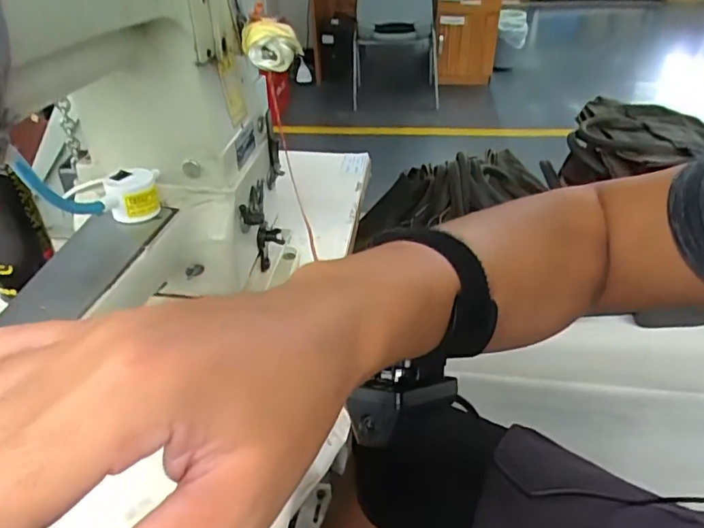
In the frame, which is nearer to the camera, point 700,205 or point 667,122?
point 700,205

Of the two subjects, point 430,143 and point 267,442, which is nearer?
point 267,442

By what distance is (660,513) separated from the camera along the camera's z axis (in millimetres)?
478

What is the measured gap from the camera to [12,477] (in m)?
0.123

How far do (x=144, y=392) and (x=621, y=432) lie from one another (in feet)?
2.646

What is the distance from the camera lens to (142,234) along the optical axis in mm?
412

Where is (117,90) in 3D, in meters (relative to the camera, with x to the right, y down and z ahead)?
(-0.176, -0.130, 0.392)

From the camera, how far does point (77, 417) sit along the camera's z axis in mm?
129

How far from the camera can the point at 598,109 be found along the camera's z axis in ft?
2.766

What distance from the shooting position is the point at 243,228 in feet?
1.541

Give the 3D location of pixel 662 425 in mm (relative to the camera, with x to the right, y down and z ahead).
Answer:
(448, 234, 757)

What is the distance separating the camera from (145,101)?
1.299 feet

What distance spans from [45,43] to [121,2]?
0.049 meters

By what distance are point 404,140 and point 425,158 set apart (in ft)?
0.710

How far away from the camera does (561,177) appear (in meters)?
0.910

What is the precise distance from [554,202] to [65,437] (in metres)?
0.297

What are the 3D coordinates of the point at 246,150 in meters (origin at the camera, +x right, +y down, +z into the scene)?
(-0.098, -0.106, 0.485)

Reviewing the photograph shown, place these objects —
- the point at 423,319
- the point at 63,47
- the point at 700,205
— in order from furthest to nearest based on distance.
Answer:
the point at 63,47
the point at 700,205
the point at 423,319

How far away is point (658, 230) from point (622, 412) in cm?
54.5

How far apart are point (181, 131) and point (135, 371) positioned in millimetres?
316

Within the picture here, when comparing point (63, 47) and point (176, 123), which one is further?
point (176, 123)

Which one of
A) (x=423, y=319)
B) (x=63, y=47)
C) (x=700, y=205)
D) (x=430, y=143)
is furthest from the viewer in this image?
(x=430, y=143)

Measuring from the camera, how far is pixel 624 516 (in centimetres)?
47.6
